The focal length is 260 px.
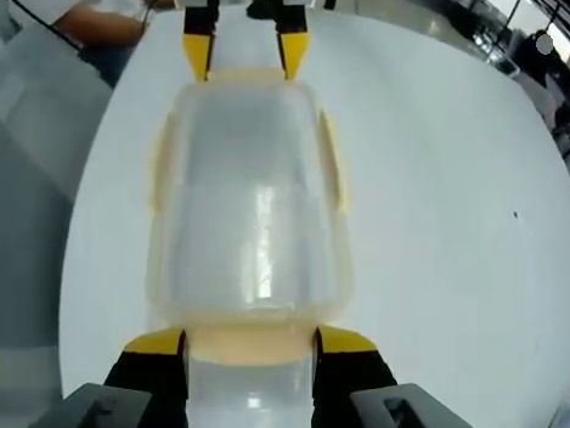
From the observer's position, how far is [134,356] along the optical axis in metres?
0.073

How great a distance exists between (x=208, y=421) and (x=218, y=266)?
0.440 feet

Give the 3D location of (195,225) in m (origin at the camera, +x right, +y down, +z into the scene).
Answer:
(-0.066, 0.009, 0.182)

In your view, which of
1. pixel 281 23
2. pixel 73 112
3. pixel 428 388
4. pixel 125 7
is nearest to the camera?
pixel 281 23

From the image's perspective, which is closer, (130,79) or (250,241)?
(250,241)

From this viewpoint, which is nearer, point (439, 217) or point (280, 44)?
point (280, 44)

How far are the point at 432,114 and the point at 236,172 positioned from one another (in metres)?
0.317

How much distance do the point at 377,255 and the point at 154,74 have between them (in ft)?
1.165

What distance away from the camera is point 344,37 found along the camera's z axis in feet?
1.259

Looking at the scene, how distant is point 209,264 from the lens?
6.76 inches

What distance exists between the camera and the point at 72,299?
6.59 inches

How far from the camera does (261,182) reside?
0.652 feet

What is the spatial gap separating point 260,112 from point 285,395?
25.0cm

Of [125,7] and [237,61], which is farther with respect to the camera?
[125,7]

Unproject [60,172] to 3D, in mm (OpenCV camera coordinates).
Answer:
(-259, -48, 212)

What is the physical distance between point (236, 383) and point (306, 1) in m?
0.290

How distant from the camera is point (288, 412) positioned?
16.4 cm

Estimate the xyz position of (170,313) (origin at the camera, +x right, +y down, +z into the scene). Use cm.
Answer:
(-8.1, 7.3, 16.4)

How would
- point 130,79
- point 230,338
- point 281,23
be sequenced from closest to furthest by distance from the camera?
point 230,338
point 281,23
point 130,79

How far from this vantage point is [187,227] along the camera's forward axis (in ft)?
0.596

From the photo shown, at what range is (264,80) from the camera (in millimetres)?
243

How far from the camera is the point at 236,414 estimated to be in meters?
0.158

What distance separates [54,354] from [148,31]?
53.0cm
